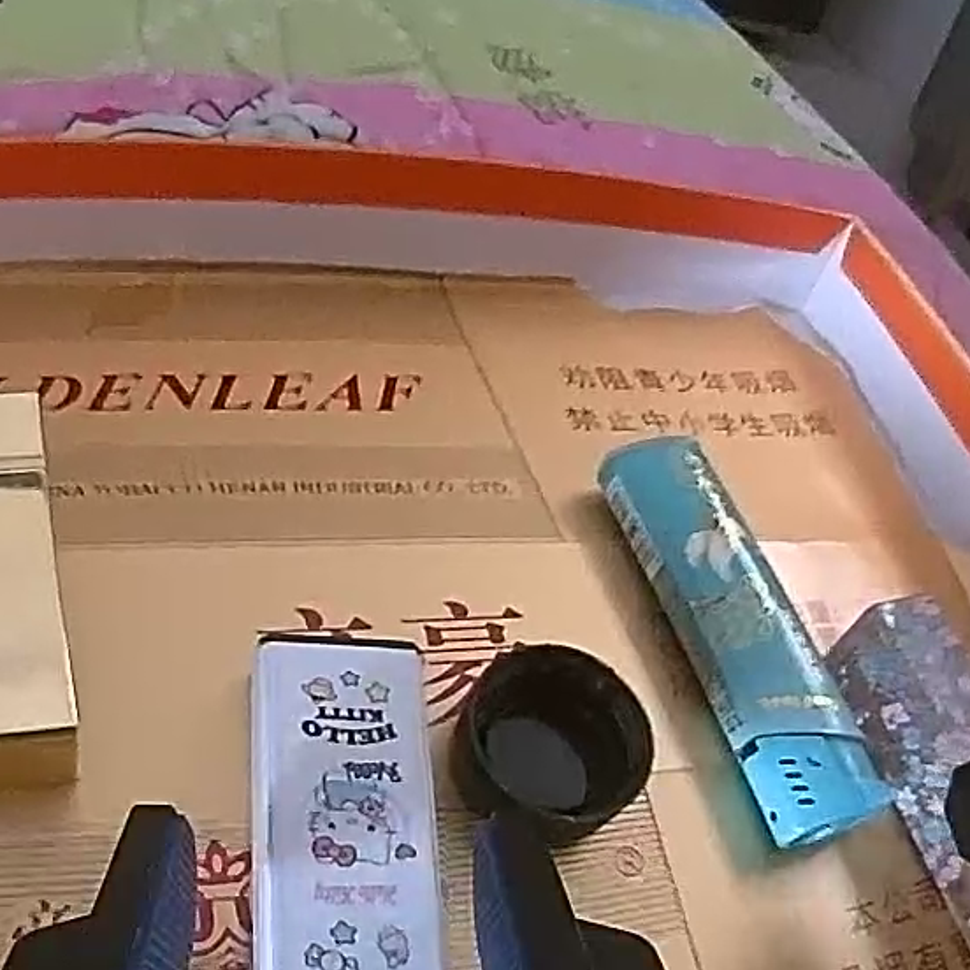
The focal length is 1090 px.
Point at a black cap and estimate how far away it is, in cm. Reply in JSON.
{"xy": [552, 747], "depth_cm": 16.7}
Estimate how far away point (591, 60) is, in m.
0.375
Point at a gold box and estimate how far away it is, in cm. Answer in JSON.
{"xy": [7, 612], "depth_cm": 14.5}
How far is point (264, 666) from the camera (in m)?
0.157
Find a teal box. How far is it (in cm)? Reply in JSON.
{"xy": [733, 647], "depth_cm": 18.0}
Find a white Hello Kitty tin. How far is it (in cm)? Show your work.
Location: (350, 911)
Opposite edges: (252, 911), (441, 897)
Apparent size = sqrt((441 - 252)**2 + (911 - 897)**2) = 190 px
Physical size ~ 2.5 cm
Distance from the camera = focal length * physical size / apparent size = 1090 * 2.5 / 190 = 14.3 cm
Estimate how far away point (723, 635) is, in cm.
18.2
